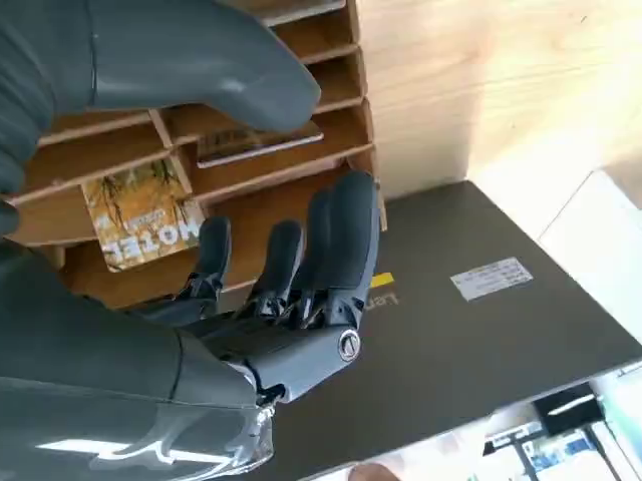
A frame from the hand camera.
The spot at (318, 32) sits 21.3 cm from the camera.
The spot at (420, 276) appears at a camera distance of 38.7 cm.
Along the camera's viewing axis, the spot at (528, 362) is 31.2 cm out.
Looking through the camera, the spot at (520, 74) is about 37.5 cm away.
